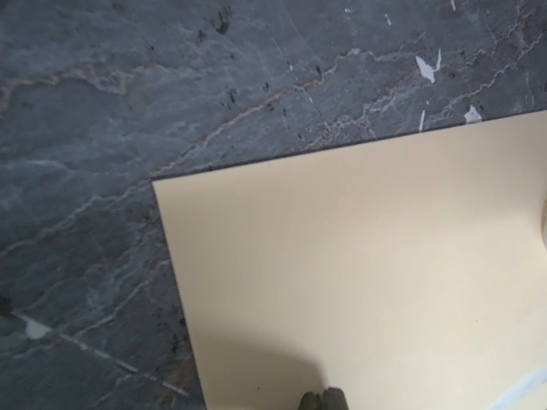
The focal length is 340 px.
**Question:** From where this photo was taken, how far away is point (221,216)? Tell me briefly.
**Answer:** Measured from the camera, point (221,216) is 9.1 centimetres away.

**Question:** Could you estimate how far point (415,250) is from the camera? Tell me briefly.
**Answer:** In camera coordinates, point (415,250) has a depth of 10.4 centimetres.

**Question:** Looking at this photo, what's the depth of point (195,94)? Tell me briefly.
**Answer:** The camera sees point (195,94) at a depth of 9.2 centimetres.

